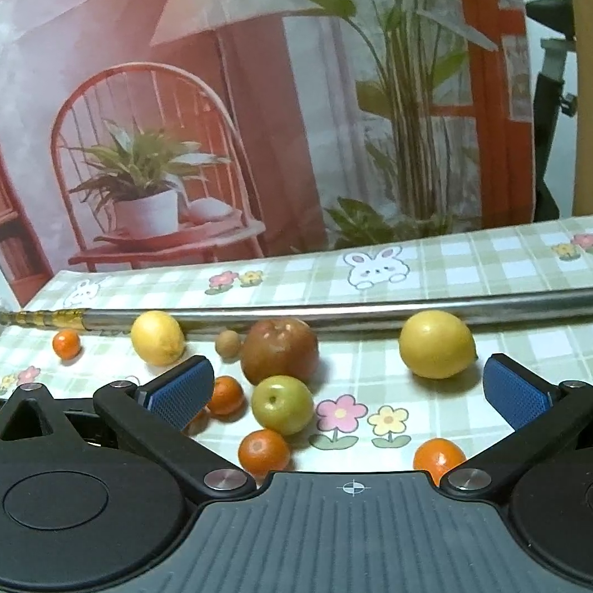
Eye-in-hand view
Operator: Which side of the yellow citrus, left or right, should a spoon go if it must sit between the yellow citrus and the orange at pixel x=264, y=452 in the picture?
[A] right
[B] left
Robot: [B]
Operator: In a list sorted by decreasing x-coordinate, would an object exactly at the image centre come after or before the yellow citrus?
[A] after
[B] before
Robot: [A]
